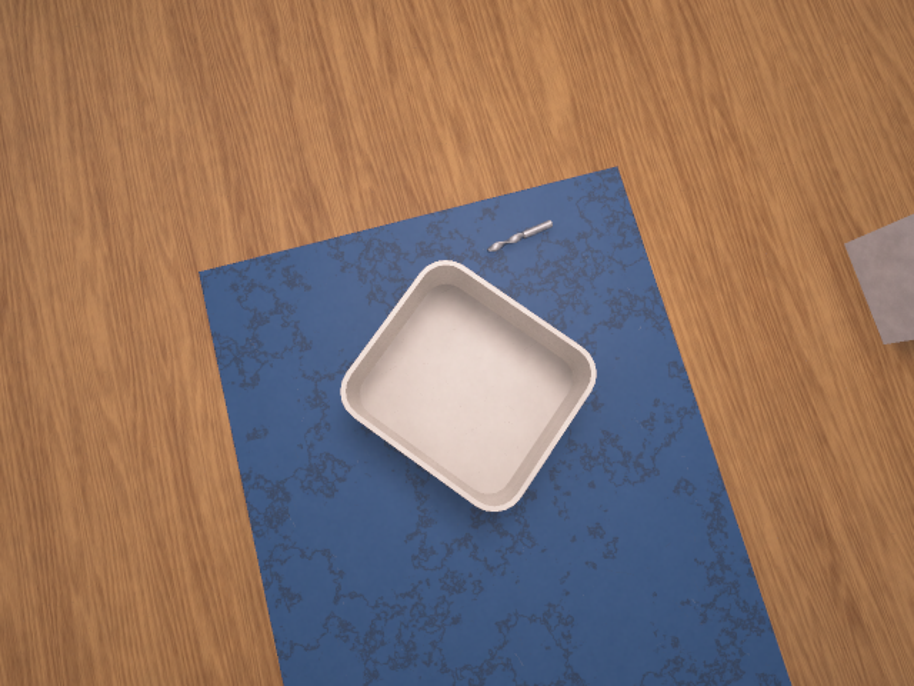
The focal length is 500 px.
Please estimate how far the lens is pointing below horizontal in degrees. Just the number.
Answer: 82
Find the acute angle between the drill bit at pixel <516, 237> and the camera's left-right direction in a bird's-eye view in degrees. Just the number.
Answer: 24
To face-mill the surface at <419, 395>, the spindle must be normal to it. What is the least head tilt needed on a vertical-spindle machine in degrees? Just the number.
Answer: 0
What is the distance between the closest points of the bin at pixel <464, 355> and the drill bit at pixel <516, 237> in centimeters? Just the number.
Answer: 5.4
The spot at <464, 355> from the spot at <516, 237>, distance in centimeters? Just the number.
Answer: 16.3
